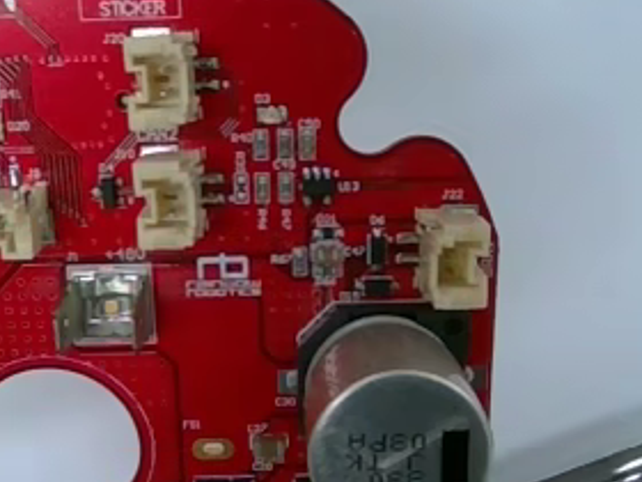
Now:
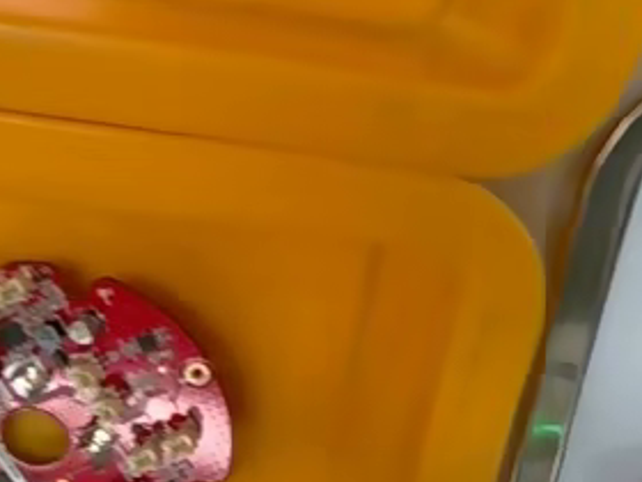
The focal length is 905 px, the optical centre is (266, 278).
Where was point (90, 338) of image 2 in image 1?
out of view
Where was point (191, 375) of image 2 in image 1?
out of view
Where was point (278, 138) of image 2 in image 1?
out of view
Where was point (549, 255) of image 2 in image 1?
out of view
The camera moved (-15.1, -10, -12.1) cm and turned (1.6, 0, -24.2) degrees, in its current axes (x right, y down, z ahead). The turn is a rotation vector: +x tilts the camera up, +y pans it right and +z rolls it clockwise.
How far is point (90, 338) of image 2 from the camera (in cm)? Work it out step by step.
Same point in image 1: out of view, so can't triangulate
Estimated depth ≈ 22.6 cm
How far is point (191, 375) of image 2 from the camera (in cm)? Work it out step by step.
Same point in image 1: out of view, so can't triangulate
Estimated depth ≈ 23.0 cm
